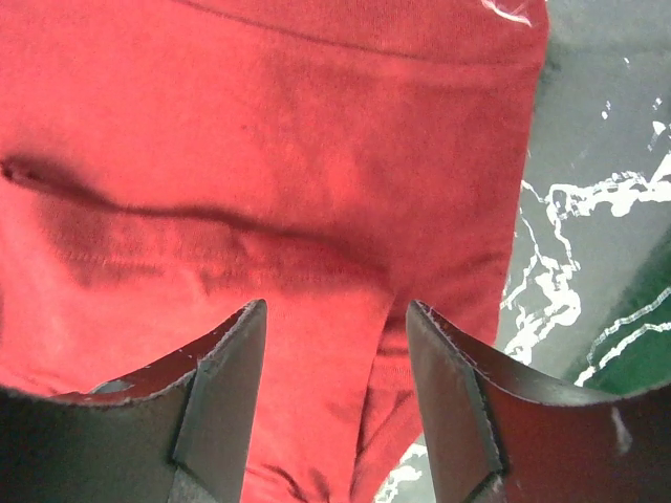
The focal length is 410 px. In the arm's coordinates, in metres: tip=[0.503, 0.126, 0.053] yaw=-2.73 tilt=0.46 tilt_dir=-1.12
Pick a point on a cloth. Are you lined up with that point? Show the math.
Cloth: pixel (312, 157)
Where the gripper would land: (337, 264)
Offset right in the image ≈ -0.010 m
Offset up in the image ≈ 0.048 m
Image right, in the arm's axes = (cos(yaw), sin(yaw)) = (cos(-2.73), sin(-2.73)) = (-0.916, -0.400)
Image up, in the arm's axes = (-sin(yaw), cos(yaw)) = (0.400, -0.916)
Move = offset right · image right + offset up · image up = -0.010 · (-0.916, -0.400) + 0.048 · (0.400, -0.916) = (0.028, -0.040) m
Goal = tip + move = (0.503, 0.126) + (0.028, -0.040) = (0.531, 0.086) m
Distance to move = √(0.028² + (-0.040)²) = 0.049 m
Lined up (within 0.02 m)? 0.049 ≥ 0.02, so no
